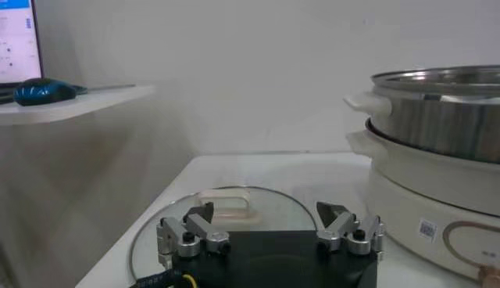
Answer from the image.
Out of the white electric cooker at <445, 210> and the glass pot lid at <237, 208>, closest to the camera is the white electric cooker.
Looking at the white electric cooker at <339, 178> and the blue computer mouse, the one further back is the white electric cooker.
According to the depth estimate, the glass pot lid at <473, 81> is 42.8 centimetres from the camera.
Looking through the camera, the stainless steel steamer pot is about 25.4 centimetres away.
